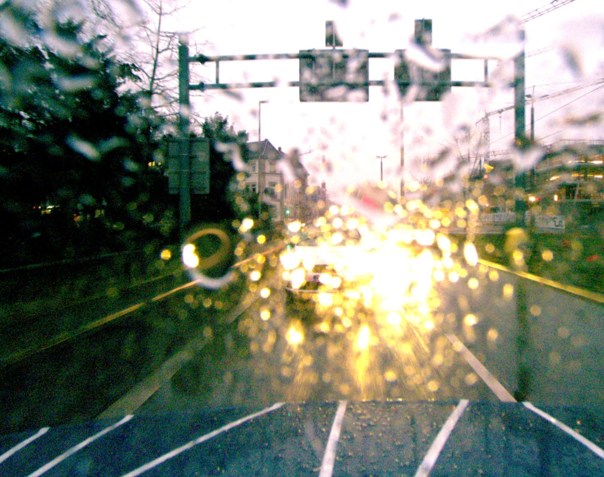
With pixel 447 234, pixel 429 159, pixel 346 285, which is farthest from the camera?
pixel 447 234

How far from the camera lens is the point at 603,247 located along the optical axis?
14721mm

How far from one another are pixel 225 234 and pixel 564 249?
669 inches

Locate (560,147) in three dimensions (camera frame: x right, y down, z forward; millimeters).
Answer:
(53006, -18467, 66213)

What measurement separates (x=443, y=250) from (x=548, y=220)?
52.1m

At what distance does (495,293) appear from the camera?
23.3 feet

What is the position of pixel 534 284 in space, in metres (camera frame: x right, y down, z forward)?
(5.32, 1.06, 7.60)

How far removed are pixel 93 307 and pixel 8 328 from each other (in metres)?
1.66

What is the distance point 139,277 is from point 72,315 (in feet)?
7.00

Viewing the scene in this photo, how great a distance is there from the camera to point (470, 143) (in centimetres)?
1567

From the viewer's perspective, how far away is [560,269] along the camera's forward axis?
372 inches

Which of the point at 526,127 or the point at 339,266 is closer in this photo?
the point at 339,266

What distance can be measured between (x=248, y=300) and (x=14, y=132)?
1655 cm

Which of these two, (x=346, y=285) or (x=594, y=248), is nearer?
(x=346, y=285)

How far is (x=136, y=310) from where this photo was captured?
6.96 m

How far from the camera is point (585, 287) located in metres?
6.77

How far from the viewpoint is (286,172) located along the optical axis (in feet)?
208

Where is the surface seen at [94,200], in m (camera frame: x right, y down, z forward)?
(-7.87, -1.51, 14.89)

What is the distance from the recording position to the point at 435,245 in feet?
56.4

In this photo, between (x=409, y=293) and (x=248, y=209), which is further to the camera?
(x=248, y=209)

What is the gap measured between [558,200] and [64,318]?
85251 millimetres

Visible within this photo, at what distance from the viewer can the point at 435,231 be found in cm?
3267

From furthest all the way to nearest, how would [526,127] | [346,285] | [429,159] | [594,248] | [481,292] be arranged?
1. [429,159]
2. [594,248]
3. [526,127]
4. [481,292]
5. [346,285]
